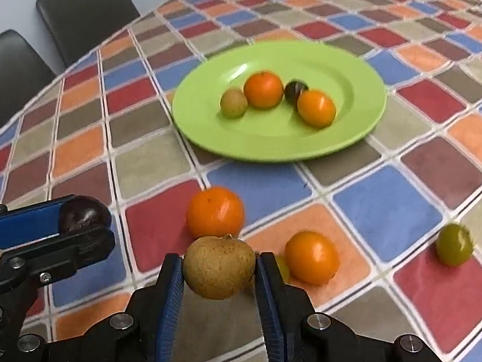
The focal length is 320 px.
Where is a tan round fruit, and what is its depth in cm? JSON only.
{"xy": [218, 266], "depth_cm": 11.0}
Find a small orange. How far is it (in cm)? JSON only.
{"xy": [215, 211], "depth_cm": 20.0}
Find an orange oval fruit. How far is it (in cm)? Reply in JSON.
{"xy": [264, 88], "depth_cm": 29.1}
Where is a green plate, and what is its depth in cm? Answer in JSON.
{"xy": [278, 134], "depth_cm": 27.8}
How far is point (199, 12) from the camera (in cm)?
60.8
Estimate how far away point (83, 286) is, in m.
0.213
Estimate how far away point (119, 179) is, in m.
0.286
